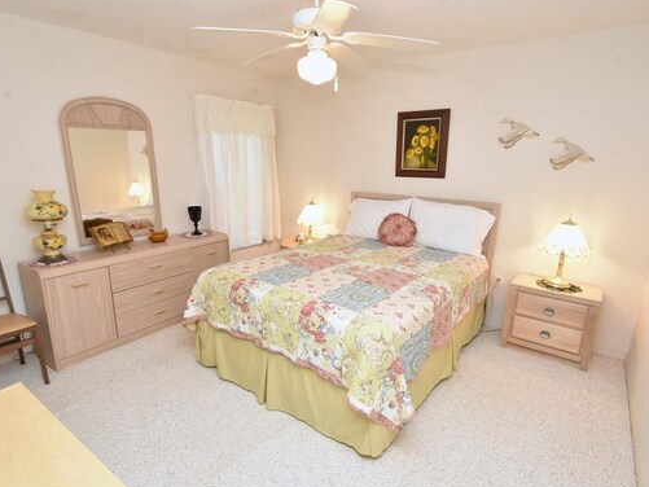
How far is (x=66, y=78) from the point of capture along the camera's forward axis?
8.98 ft

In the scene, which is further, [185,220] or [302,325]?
[185,220]

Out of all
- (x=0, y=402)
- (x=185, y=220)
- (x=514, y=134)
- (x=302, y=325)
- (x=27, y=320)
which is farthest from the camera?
(x=185, y=220)

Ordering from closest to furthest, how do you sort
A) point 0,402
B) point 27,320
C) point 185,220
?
point 0,402 < point 27,320 < point 185,220

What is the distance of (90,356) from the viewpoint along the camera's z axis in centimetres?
276

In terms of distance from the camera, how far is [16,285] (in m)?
2.66

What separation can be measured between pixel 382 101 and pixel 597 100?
173cm

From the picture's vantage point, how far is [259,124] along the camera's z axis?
4.10 m

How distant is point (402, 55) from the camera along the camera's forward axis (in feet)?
10.7

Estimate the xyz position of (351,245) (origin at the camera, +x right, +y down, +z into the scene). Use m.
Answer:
(0.24, 0.02, 3.32)

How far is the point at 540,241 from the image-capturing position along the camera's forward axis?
3.03 metres

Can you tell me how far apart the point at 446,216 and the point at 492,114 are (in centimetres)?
92

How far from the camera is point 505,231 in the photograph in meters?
3.19

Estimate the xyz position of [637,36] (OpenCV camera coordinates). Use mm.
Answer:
(2085, -1372, 2498)

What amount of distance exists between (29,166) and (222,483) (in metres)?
2.53

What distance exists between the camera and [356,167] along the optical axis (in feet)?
13.0

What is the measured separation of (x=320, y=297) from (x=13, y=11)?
272 cm

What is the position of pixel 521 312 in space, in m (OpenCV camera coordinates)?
(1.53, 0.54, 2.85)

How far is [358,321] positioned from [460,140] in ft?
7.29

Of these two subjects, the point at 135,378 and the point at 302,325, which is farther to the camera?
the point at 135,378

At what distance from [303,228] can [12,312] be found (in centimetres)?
286

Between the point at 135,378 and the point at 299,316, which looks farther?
the point at 135,378

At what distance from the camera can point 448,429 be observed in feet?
6.80
